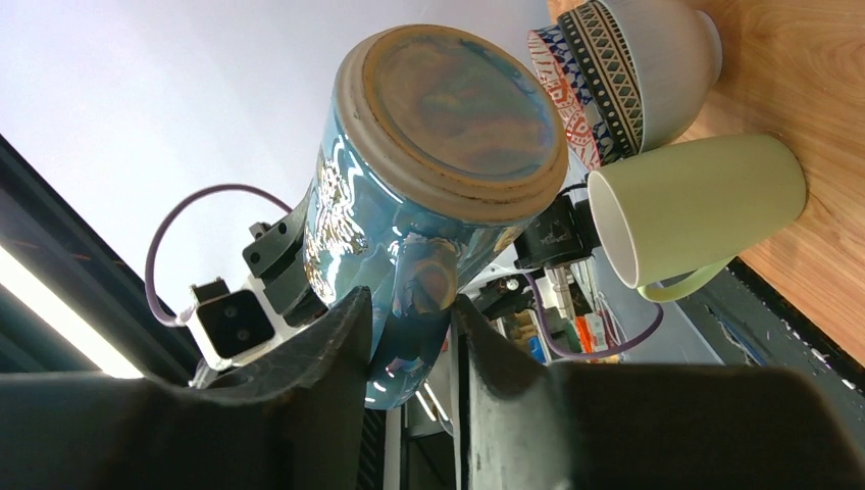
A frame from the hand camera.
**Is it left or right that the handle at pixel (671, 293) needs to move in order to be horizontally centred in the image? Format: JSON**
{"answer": "left"}

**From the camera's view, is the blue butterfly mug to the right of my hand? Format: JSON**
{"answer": true}

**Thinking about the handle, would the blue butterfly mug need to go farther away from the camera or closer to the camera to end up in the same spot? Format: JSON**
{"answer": "farther"}

